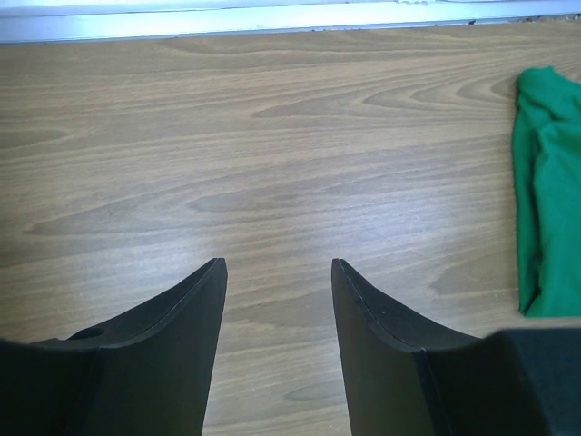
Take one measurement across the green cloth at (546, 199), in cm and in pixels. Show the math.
Real size: about 22.6 cm
Edges: (546, 68), (546, 315)
Size in the image = 315 - 68 = 247 px
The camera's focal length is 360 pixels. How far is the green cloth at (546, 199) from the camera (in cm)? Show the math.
Distance = focal length * real size / size in the image = 360 * 22.6 / 247 = 32.9 cm
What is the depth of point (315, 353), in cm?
29.7
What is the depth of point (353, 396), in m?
0.098
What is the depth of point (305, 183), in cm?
30.3
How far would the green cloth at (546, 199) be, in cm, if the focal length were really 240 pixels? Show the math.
Distance = focal length * real size / size in the image = 240 * 22.6 / 247 = 22.0 cm
